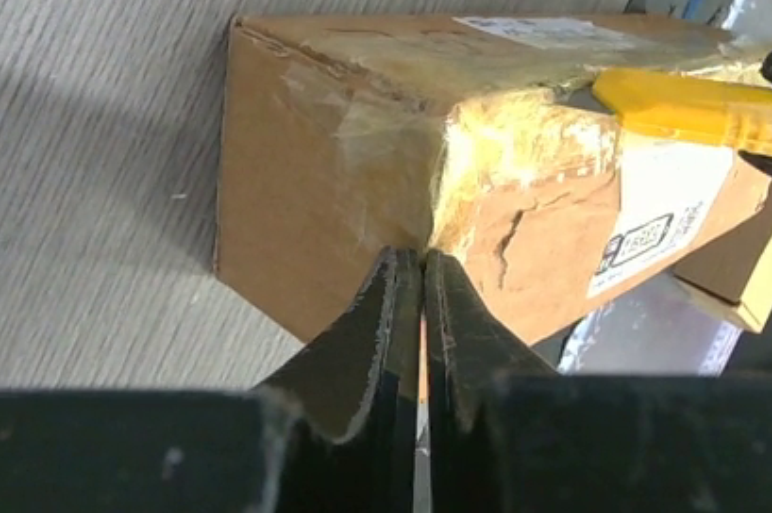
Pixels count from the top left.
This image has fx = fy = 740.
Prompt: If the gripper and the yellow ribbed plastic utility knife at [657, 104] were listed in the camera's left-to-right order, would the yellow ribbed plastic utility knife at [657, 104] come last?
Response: yes

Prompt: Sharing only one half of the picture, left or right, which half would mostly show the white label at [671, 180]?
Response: right

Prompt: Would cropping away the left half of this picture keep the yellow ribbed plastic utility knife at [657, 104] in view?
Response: yes

